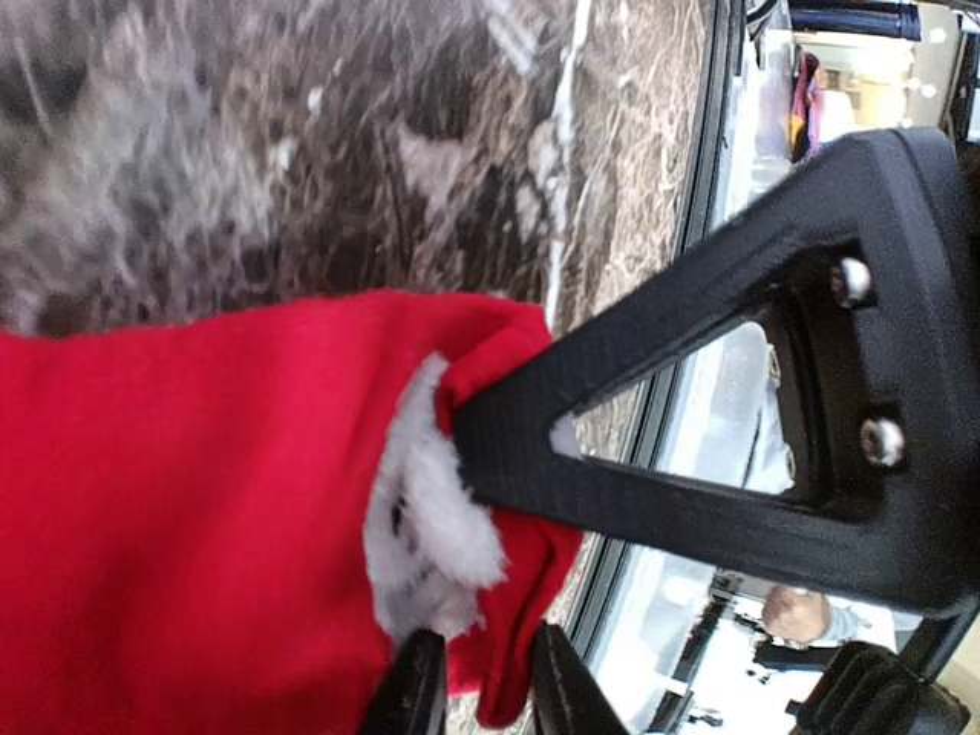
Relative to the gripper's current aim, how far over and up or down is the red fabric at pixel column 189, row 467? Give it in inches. 1.3 inches to the left, then 2.2 inches up.
